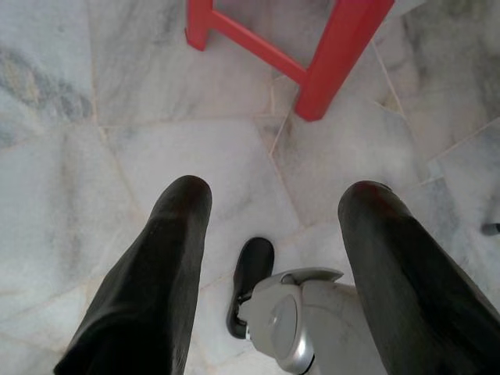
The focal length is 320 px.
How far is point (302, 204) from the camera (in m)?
0.671
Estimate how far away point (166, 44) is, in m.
0.675
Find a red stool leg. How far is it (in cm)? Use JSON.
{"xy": [355, 21], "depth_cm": 39.3}
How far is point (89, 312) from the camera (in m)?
0.060
